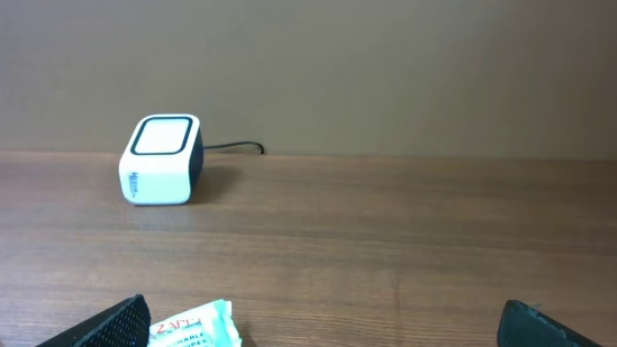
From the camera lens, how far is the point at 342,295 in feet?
1.106

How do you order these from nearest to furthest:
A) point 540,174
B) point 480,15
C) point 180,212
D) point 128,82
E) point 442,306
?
point 442,306
point 180,212
point 480,15
point 540,174
point 128,82

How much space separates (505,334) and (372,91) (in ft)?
1.714

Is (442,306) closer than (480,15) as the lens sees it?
Yes

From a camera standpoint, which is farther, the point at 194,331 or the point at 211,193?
the point at 211,193

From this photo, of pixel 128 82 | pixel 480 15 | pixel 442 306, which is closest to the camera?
pixel 442 306

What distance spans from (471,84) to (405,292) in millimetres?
374

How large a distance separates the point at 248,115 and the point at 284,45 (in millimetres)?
129

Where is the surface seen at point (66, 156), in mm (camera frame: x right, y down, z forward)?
(-419, -29, 647)

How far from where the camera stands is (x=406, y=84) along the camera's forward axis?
57.0 cm

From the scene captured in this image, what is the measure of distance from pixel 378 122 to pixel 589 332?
40.0cm

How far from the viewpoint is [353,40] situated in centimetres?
54.7

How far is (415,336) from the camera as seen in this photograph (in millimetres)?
293

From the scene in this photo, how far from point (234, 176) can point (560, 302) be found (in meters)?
0.438

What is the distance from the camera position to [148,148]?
49.3cm

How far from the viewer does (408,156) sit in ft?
2.037

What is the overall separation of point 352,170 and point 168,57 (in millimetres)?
338

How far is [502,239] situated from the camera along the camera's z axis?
408mm

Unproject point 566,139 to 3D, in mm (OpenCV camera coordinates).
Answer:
(433, -57, 589)

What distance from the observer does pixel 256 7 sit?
1.759ft

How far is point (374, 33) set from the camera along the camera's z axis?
539 millimetres

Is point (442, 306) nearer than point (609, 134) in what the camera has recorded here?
Yes

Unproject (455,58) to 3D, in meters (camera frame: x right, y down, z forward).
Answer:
(0.224, -0.174, 0.546)
